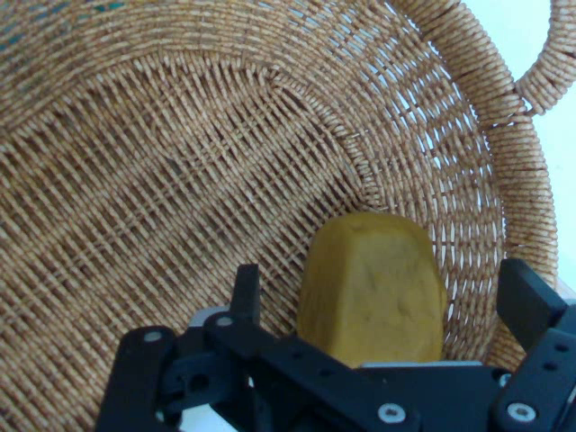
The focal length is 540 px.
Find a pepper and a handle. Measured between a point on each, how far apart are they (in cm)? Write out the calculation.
Pepper: pixel (373, 292), depth ≈ 21.4 cm
Handle: pixel (539, 72), depth ≈ 21.6 cm
Offset across the image ≈ 10.8 cm
Depth offset = 21.6 - 21.4 = 0.2 cm
Distance = √(offset across the image² + depth offset²) = √(10.8² + 0.2²) = 10.8 cm
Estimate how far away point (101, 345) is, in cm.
23.5
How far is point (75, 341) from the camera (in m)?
0.235
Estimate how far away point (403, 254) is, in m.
0.220
